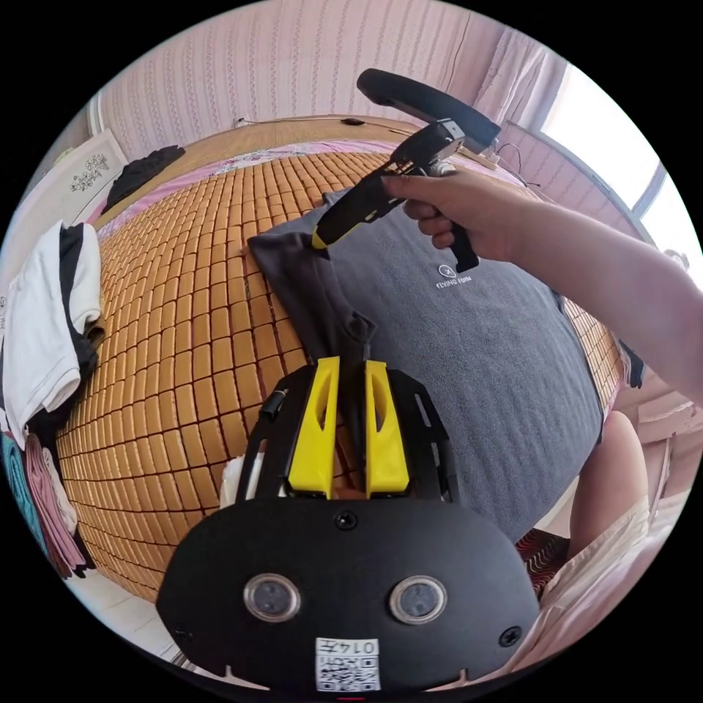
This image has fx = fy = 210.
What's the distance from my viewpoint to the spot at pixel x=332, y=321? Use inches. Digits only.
7.7
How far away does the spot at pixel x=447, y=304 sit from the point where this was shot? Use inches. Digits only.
8.8
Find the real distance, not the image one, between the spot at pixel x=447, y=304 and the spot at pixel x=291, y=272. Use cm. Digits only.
18.4
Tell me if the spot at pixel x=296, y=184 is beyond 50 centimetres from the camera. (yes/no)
no
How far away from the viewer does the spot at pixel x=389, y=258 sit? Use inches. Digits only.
9.6
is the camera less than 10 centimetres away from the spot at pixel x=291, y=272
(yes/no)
no
